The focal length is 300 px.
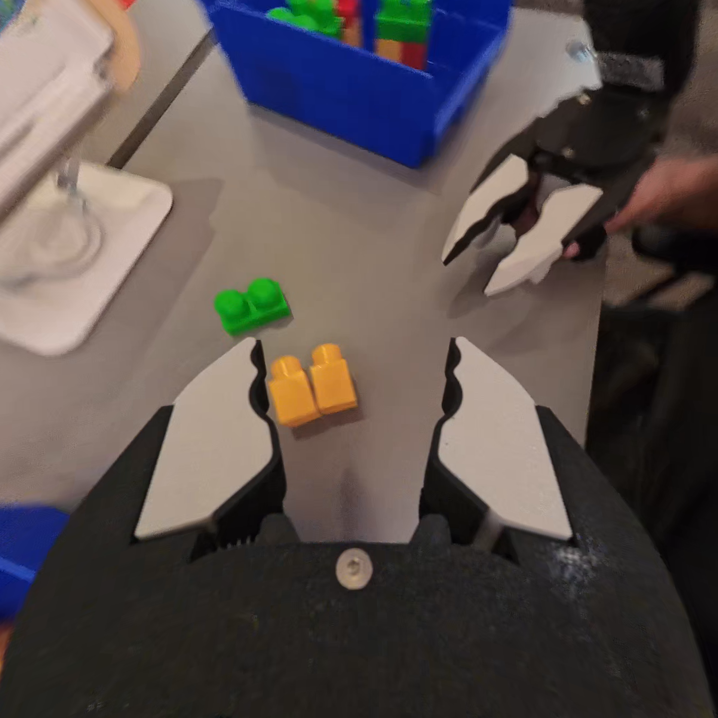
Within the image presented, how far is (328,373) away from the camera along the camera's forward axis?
256 millimetres

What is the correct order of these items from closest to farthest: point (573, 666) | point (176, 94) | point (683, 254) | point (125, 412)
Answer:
point (573, 666) < point (125, 412) < point (683, 254) < point (176, 94)

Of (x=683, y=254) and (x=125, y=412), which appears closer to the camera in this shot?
(x=125, y=412)

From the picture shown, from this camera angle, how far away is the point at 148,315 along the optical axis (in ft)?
1.022

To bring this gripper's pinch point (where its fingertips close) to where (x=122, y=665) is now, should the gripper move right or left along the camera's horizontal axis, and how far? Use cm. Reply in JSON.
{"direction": "left", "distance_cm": 3.0}

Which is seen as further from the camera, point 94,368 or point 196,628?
point 94,368

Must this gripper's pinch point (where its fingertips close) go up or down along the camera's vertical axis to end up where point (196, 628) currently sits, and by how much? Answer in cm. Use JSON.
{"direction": "down", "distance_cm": 4.8}

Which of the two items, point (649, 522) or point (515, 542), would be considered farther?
point (649, 522)

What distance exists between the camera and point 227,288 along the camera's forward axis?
32.0cm

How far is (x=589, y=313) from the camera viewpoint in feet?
0.990

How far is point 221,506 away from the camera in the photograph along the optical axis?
6.2 cm

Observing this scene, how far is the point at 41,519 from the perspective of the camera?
21.7 cm

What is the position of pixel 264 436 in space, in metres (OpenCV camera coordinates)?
(-0.024, 0.020, 0.077)

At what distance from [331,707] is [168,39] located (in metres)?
0.730

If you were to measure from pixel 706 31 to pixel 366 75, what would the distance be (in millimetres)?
2518

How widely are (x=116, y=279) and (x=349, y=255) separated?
0.823 feet

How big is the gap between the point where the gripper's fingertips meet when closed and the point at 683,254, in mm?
437

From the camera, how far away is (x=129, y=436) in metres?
0.273

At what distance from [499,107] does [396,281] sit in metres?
0.295

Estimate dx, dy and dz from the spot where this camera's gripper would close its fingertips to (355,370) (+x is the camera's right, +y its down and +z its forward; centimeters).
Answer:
(-0.2, 2.1, 14.6)

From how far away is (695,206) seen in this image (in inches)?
10.47

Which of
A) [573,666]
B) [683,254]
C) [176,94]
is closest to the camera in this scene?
[573,666]

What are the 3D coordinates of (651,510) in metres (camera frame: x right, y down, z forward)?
(0.284, 0.147, 0.292)

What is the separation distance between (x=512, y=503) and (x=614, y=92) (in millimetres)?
289

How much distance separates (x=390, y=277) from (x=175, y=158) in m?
0.319

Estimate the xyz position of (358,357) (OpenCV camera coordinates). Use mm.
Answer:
(-1, -1, 293)

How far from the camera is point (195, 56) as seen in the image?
17.41 inches
